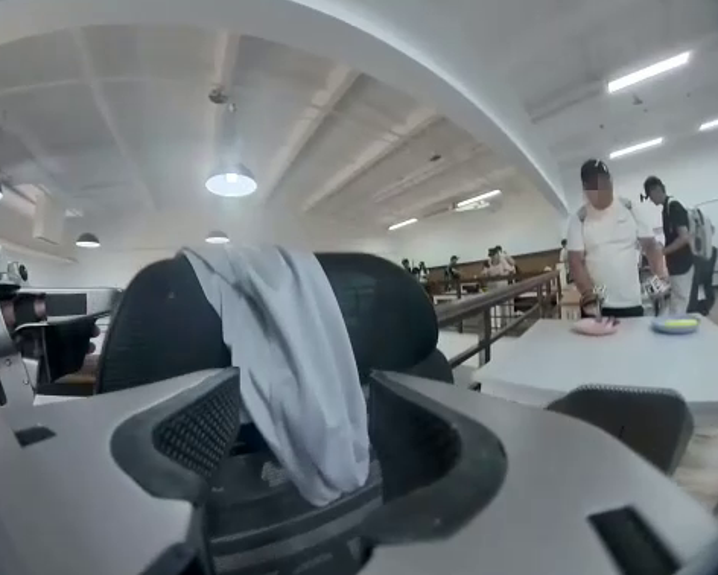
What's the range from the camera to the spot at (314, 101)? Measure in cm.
259.8 cm

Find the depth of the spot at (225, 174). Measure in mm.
1606 mm

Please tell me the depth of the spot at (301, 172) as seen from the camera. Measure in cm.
463.0 cm

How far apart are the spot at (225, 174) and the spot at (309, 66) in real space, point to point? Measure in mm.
1841 mm

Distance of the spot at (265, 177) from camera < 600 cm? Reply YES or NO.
YES

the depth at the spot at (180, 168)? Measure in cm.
311.5 cm

